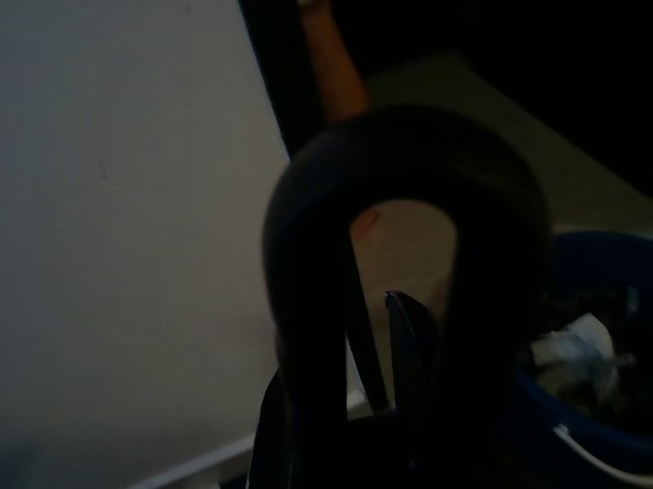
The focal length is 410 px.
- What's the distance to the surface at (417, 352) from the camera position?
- In this image, the depth of the surface at (417, 352) is roughly 3.4 in.
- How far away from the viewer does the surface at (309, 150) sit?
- Measured from the camera, the surface at (309, 150) is 2.0 in away.
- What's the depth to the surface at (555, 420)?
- The z-distance from the camera to the surface at (555, 420) is 18.8 in.
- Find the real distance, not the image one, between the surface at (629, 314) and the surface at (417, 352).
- The surface at (629, 314) and the surface at (417, 352) are 27.3 in apart.
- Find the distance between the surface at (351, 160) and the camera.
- The surface at (351, 160) sits 1.7 in from the camera.
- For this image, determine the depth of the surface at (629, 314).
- The surface at (629, 314) sits 24.3 in from the camera.
